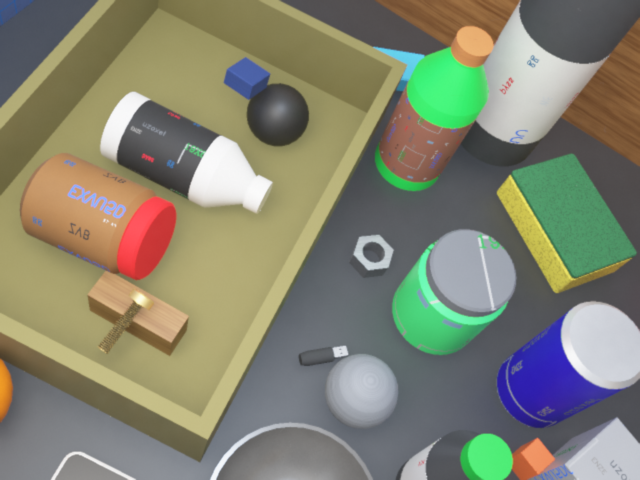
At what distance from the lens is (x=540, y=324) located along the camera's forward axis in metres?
0.675

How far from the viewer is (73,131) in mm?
663

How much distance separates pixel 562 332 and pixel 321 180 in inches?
10.32

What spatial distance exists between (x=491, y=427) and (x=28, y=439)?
0.360m

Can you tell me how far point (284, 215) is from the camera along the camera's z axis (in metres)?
0.668

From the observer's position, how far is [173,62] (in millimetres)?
721

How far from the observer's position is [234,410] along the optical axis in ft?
1.910

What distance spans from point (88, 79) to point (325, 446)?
1.255ft

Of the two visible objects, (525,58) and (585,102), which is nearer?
(525,58)

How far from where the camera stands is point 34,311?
22.94 inches

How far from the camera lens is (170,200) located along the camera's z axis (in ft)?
2.138

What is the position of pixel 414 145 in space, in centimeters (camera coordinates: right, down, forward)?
(8.2, -8.2, 65.5)

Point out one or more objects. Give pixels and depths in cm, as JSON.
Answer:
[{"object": "ball", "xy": [361, 391], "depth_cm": 55.3}]

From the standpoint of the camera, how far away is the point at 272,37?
28.09 inches

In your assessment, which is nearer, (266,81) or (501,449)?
(501,449)

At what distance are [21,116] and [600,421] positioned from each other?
0.539 meters

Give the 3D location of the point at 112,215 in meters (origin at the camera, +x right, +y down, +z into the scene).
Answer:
(-0.149, -0.018, 0.540)

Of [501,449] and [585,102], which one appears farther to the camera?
[585,102]
